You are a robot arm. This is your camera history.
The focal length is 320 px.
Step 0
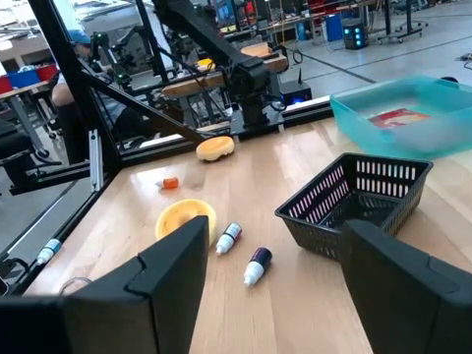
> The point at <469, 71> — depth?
Close to 334.3 centimetres.
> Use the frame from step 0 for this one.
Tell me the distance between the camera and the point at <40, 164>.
Somewhere near 86.1 centimetres.
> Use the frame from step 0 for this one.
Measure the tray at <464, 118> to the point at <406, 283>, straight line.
I'd say 46.1 centimetres.
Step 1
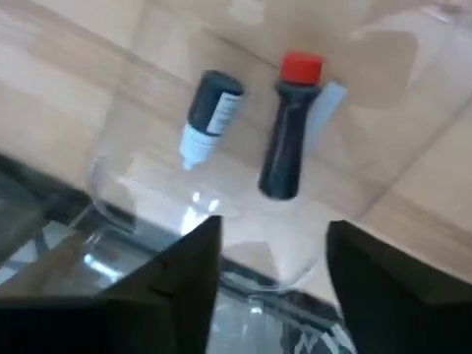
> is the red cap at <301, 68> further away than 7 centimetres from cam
Yes
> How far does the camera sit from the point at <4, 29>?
15.3 centimetres from the camera.
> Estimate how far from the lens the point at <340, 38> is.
Close to 13.3 centimetres.
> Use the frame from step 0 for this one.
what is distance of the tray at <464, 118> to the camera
Estimated at 42.2 centimetres.
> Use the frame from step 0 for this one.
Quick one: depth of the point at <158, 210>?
About 53.6 centimetres.
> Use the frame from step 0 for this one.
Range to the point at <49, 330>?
3.5 centimetres or so.
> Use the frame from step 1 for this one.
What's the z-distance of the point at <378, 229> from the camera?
Maybe 17.8 centimetres.
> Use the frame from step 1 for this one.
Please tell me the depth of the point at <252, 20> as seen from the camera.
That's 13.5 centimetres.
